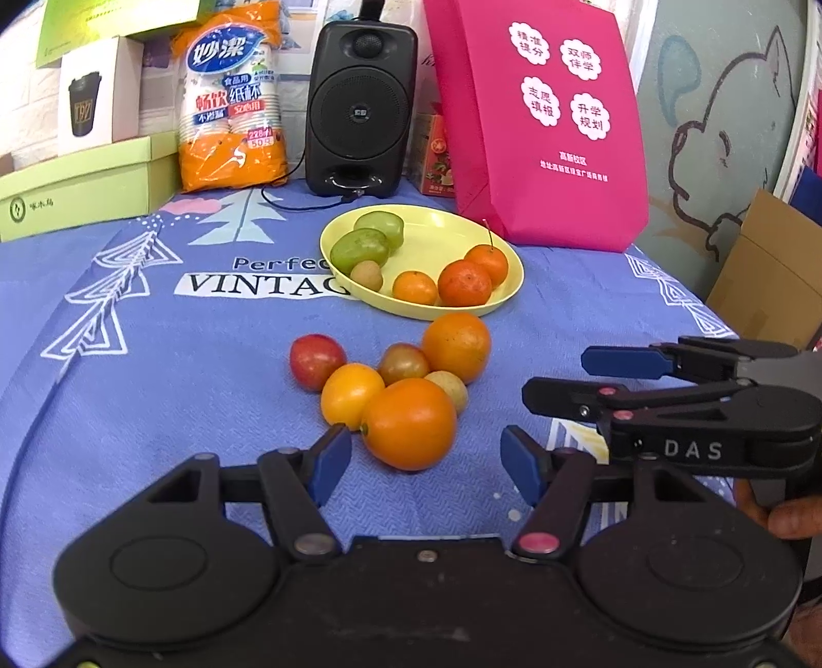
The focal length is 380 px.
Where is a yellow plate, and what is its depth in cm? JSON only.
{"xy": [437, 237], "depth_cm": 39.7}
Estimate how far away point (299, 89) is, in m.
0.46
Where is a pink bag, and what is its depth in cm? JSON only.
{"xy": [540, 112], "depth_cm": 40.4}
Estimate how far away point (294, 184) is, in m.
0.47
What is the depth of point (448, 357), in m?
0.22
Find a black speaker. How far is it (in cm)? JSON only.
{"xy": [363, 73], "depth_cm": 36.6}
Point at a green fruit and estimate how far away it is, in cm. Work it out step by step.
Pixel: (358, 246)
Edge pixels: (330, 259), (388, 242)
Size in pixels = sqrt((388 - 330)^2 + (259 - 242)^2) = 60 px
True size ≈ 4.8 cm
Distance from the camera = focal length * true size / size in pixels = 380 * 4.8 / 60 = 30.4 cm
